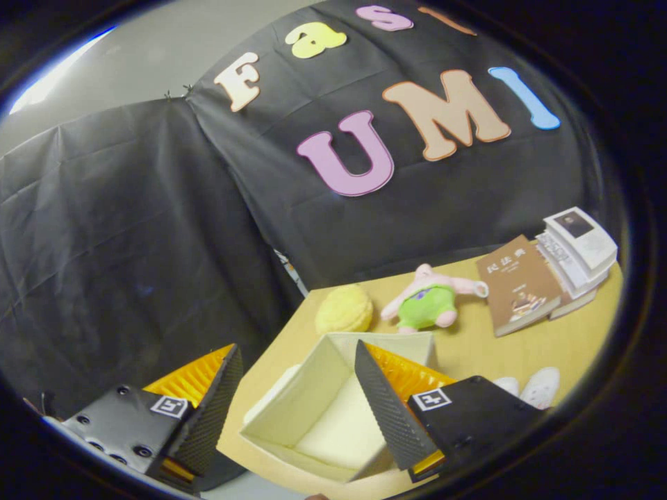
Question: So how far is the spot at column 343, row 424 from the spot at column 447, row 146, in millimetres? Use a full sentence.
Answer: distance from the spot at column 343, row 424 to the spot at column 447, row 146 is roughly 885 millimetres

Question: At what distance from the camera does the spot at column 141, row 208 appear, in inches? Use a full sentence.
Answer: Measured from the camera, the spot at column 141, row 208 is 23.2 inches away.

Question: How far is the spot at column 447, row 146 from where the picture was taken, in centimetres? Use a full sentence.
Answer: From where the picture was taken, the spot at column 447, row 146 is about 59.9 centimetres away.

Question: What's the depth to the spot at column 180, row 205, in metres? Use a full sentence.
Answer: The spot at column 180, row 205 sits 0.717 metres from the camera.

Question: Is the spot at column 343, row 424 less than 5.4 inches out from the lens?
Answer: No.

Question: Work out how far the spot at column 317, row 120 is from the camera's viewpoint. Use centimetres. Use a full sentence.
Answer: The estimated depth of the spot at column 317, row 120 from the camera is 71.4 centimetres.

